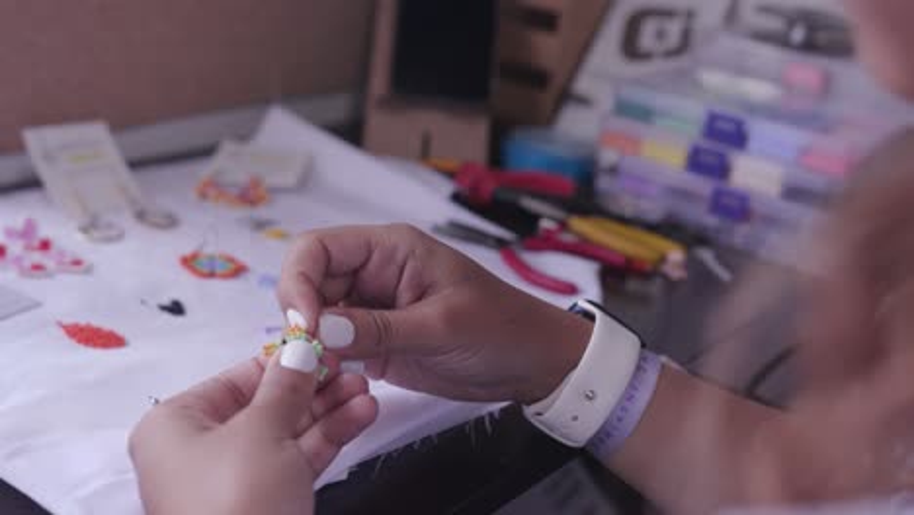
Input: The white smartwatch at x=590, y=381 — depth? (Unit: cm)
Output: 73.8 cm
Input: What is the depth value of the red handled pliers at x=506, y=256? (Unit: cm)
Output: 87.4 cm
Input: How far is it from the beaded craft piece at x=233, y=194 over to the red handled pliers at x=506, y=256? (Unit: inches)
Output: 6.9 in
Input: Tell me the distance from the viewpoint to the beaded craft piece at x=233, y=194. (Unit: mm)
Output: 912 mm
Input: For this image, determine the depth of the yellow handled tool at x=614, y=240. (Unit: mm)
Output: 911 mm
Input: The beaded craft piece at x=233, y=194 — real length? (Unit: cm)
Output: 4.5 cm
